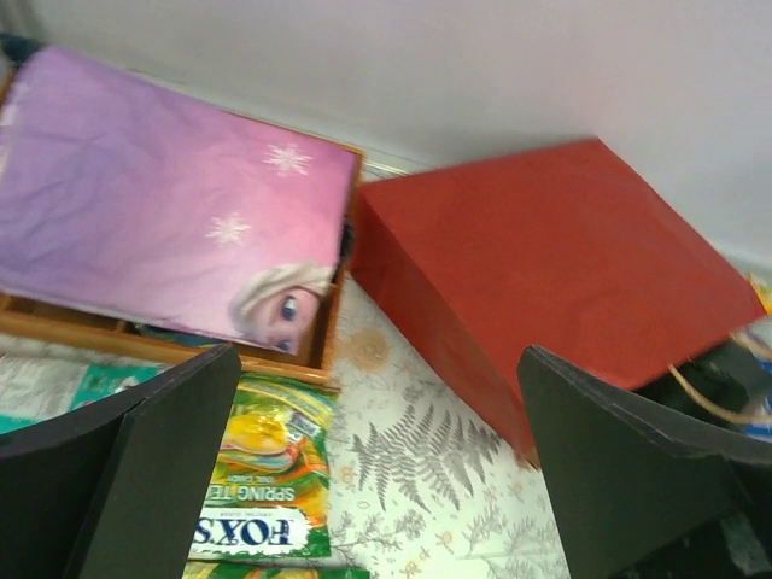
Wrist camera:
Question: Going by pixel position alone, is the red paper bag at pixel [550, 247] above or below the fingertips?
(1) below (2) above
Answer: 2

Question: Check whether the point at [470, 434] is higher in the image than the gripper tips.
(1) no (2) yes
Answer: 1

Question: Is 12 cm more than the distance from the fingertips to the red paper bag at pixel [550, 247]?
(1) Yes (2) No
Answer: 2

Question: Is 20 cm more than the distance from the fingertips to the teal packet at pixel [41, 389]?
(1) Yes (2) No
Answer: 2

